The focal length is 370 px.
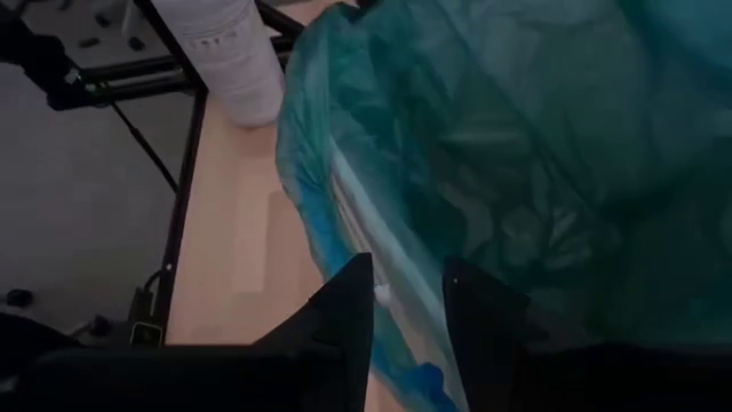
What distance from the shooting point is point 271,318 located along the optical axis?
43.6 centimetres

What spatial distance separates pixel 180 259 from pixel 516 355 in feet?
1.714

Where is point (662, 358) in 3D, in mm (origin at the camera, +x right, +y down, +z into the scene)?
(27, 14, 34)

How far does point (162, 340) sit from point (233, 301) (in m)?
0.094

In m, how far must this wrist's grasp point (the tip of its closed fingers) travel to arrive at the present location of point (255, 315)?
0.383

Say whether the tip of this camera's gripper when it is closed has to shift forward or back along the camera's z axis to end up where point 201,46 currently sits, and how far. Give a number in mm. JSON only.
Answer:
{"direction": "forward", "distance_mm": 336}

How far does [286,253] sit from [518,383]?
439 mm

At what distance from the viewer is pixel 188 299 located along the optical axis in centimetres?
46.3

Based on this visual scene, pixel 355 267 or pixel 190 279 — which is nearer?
pixel 355 267

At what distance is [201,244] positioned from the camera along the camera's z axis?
1.639ft

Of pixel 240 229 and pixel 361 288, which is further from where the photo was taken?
pixel 240 229

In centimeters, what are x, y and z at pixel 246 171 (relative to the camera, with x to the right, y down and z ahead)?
(-19.4, -5.5, 55.4)

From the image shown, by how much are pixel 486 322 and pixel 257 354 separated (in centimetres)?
4.9

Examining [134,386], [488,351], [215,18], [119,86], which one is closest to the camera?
[134,386]

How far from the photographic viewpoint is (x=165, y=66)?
0.660 m

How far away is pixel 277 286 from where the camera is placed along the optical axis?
0.455 m

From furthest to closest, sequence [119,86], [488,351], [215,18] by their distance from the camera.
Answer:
1. [119,86]
2. [215,18]
3. [488,351]

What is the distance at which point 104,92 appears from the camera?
67.3cm

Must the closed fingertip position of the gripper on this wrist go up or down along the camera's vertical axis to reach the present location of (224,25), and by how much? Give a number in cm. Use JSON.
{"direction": "up", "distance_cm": 23.2}

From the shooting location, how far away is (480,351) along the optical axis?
74 millimetres

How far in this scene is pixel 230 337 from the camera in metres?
0.433

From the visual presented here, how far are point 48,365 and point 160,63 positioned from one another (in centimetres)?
76.9

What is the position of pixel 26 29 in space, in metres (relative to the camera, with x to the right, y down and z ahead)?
(-0.555, -0.283, 0.580)

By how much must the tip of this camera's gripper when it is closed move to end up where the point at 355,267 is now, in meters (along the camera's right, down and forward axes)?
(-0.016, -0.003, -0.015)

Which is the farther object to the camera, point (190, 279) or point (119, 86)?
point (119, 86)

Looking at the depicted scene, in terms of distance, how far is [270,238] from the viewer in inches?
19.29

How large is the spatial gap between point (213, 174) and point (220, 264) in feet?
0.510
